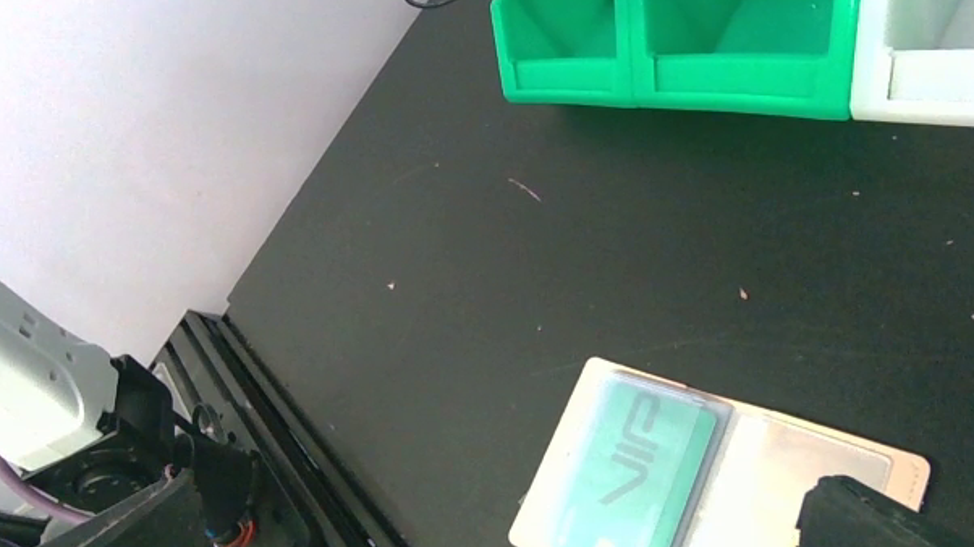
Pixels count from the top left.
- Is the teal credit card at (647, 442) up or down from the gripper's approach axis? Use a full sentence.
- In the end effector's frame, the vertical direction toward the teal credit card at (647, 442) is down.
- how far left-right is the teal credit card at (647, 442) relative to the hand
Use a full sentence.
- The left-right offset of the teal credit card at (647, 442) with respect to the end effector is 0.070 m to the right.
